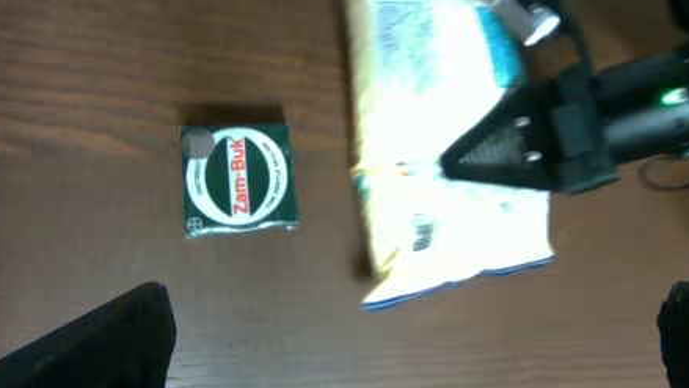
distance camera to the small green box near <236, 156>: 30 cm.
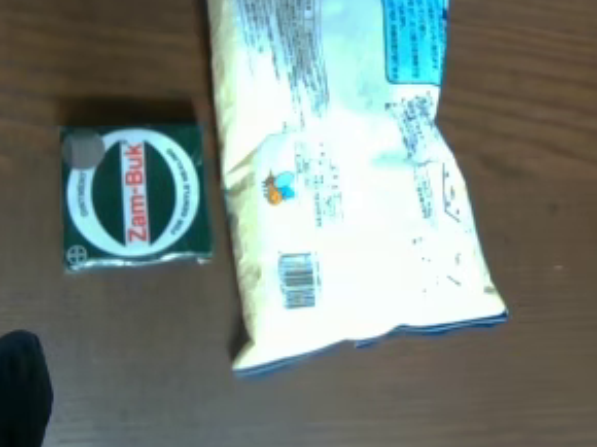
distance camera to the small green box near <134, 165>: 30 cm.
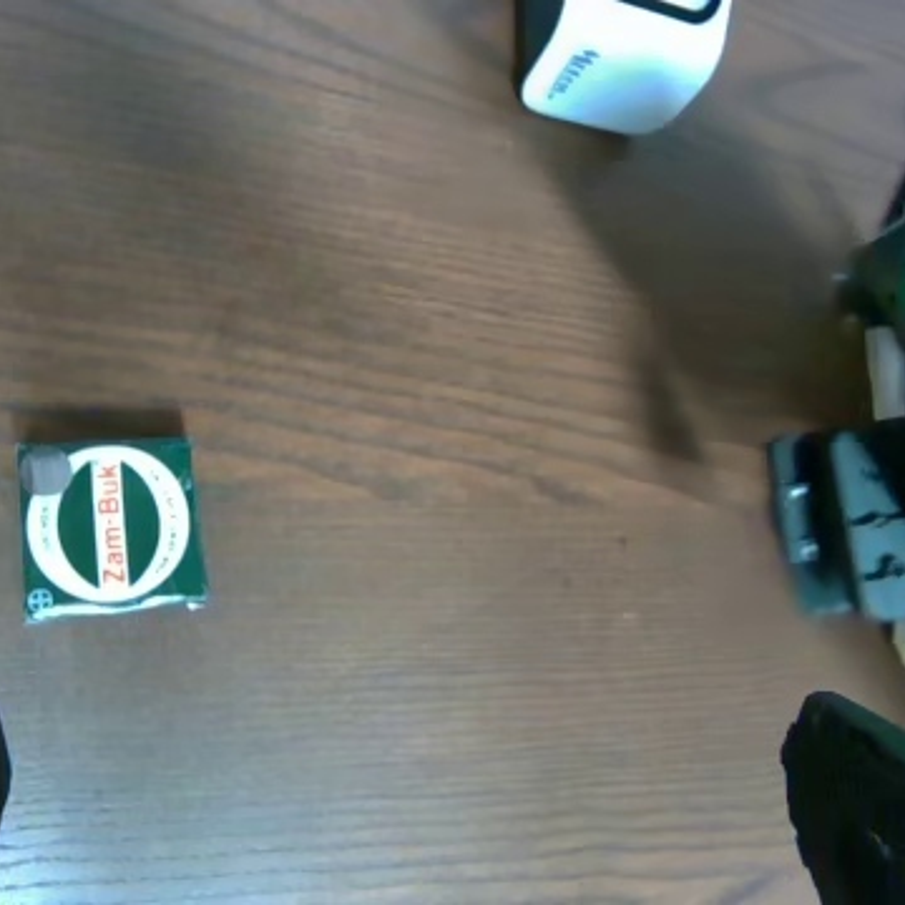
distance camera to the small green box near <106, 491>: 30 cm.
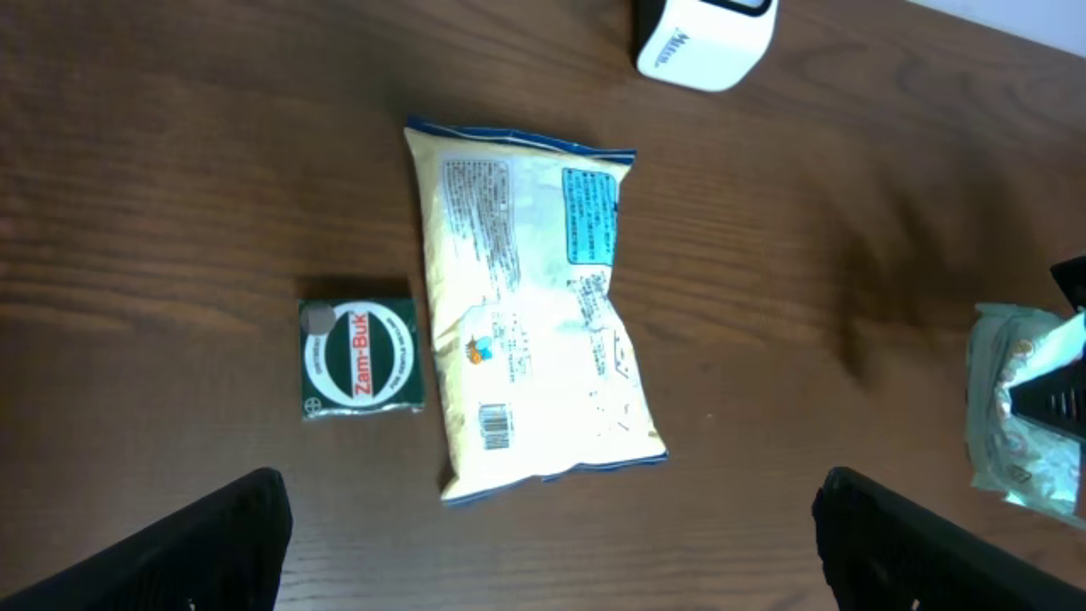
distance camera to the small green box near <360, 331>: 30 cm.
